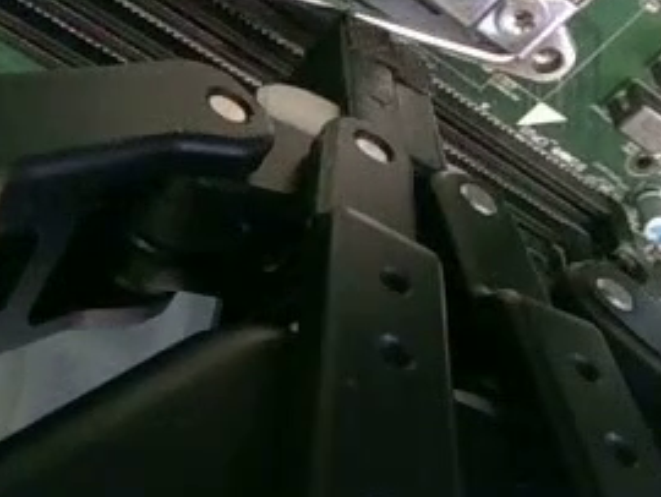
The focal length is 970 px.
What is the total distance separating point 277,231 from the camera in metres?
0.117

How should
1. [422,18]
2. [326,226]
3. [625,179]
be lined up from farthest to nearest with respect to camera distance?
1. [625,179]
2. [422,18]
3. [326,226]

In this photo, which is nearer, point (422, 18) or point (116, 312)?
point (116, 312)

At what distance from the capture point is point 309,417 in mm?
76

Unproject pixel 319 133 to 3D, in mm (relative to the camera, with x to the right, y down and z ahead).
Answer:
(-1, -15, 126)

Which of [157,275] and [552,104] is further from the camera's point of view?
[552,104]

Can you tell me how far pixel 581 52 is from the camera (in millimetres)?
173

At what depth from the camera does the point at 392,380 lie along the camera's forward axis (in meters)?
0.083

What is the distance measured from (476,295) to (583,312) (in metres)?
0.017

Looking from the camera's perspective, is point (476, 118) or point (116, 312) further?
point (476, 118)

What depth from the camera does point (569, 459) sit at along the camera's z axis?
8.5cm

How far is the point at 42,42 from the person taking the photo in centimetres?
16.8

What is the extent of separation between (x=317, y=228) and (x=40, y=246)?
28 millimetres

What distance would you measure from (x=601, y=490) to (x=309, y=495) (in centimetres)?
2.7

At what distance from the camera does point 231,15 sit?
0.164 metres

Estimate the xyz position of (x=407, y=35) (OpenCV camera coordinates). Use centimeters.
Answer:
(1.4, -3.7, 16.7)

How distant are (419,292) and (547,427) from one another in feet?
0.056

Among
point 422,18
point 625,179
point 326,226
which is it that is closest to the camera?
point 326,226

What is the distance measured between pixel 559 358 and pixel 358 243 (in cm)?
2.2

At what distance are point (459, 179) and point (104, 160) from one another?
0.053 meters

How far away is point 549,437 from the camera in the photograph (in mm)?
88

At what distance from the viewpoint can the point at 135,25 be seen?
16.6 cm

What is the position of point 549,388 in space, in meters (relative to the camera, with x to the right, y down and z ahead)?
(0.020, 0.013, 0.093)
